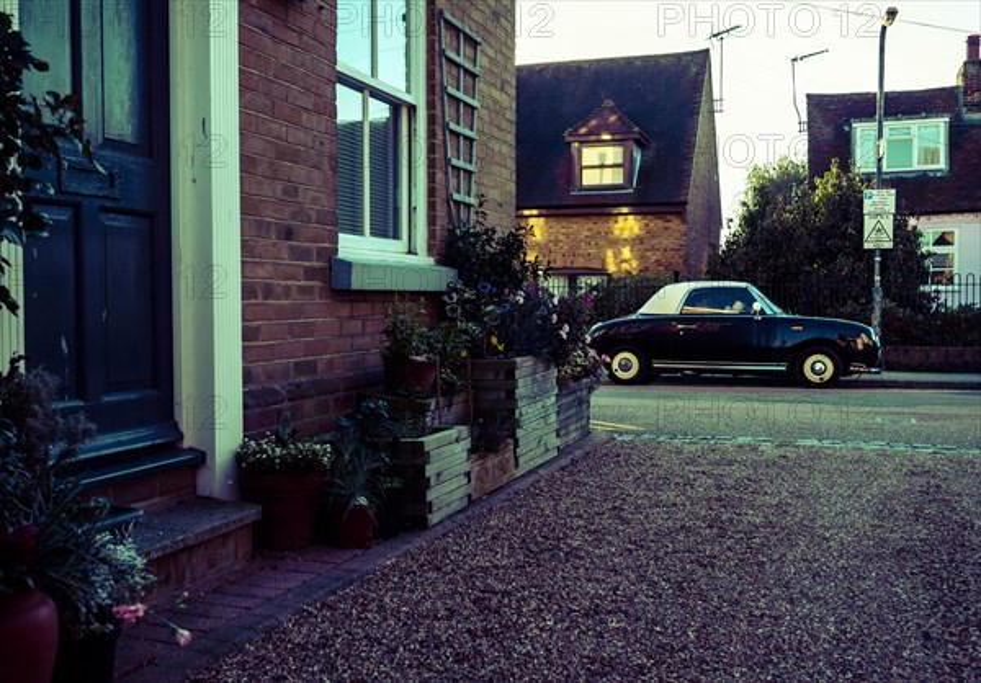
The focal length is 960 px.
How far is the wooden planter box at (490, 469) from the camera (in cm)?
588.3
